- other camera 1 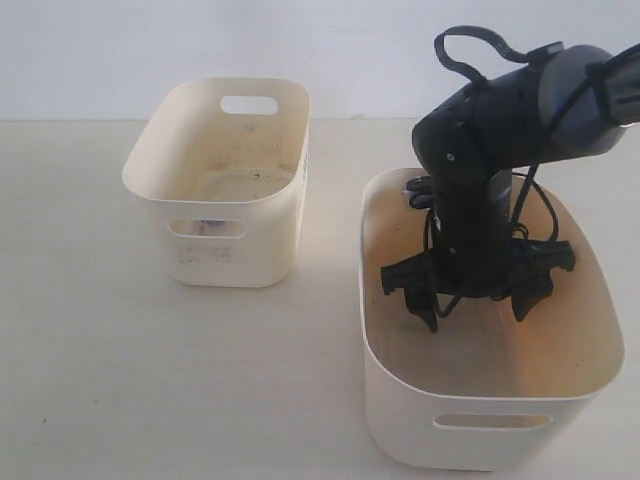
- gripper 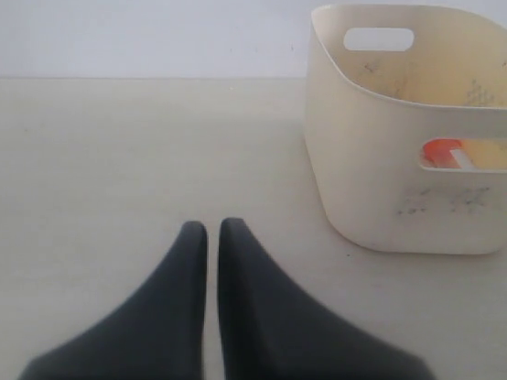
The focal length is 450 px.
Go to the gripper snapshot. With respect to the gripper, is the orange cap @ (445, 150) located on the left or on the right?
right
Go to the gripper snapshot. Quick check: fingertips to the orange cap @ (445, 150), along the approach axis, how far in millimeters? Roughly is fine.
343
